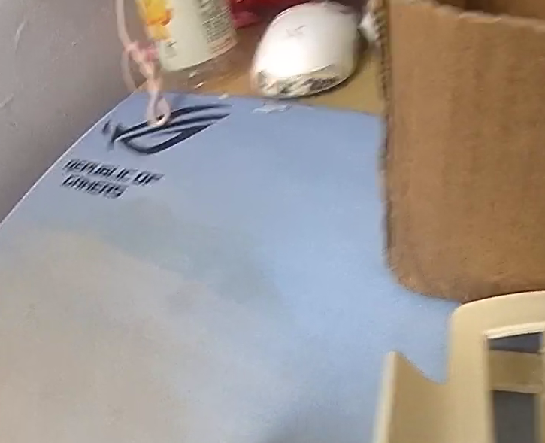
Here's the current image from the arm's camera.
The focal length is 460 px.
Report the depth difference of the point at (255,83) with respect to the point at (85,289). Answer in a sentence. Relative to the point at (85,289), the point at (255,83) is further back by 8.7 cm.
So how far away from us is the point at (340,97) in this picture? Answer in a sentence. From the viewpoint of this photo, the point at (340,97) is 26.4 cm away.
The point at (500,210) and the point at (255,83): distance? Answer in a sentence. A straight line from the point at (500,210) to the point at (255,83) would be 20.9 cm long.
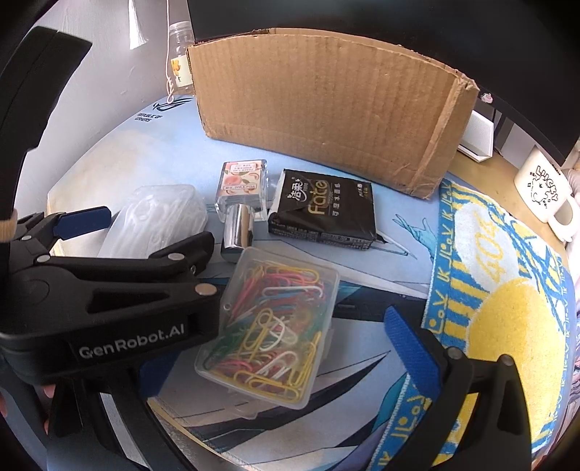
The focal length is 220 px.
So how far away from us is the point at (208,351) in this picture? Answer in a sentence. From the viewpoint of this photo, the point at (208,351) is 8.8 cm away.
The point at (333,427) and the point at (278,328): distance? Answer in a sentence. A straight line from the point at (333,427) to the point at (278,328) would be 6.2 cm long.
